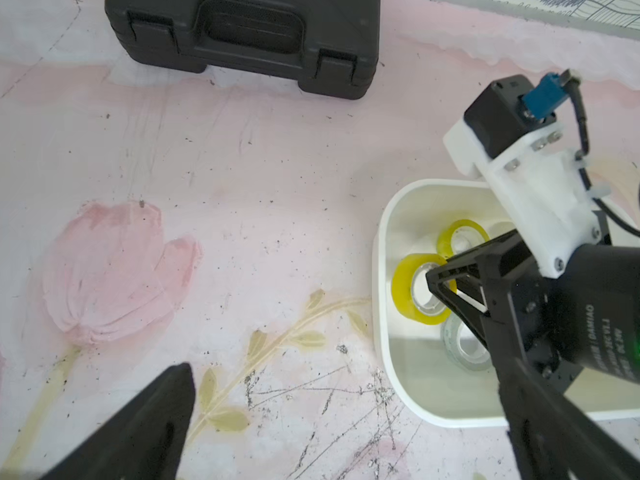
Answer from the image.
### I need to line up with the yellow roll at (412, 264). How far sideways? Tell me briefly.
Roughly 2.3 inches right.

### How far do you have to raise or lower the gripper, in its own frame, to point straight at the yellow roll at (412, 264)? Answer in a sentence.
Move 3.6 inches down.

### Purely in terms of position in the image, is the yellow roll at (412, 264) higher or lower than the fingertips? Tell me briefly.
The yellow roll at (412, 264) is higher in the image.

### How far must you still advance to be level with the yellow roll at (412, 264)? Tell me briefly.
Roughly 6.7 inches.

